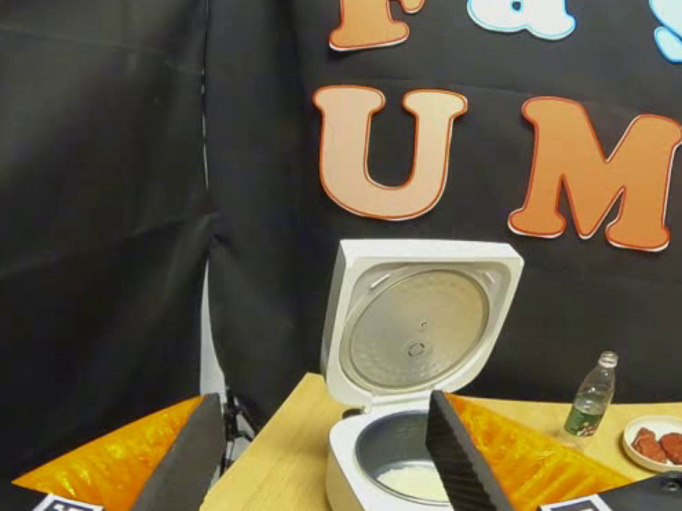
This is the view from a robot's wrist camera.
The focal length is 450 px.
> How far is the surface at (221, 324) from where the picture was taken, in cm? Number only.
107.7
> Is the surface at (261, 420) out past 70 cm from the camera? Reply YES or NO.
YES
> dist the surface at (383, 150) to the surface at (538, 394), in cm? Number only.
66.8
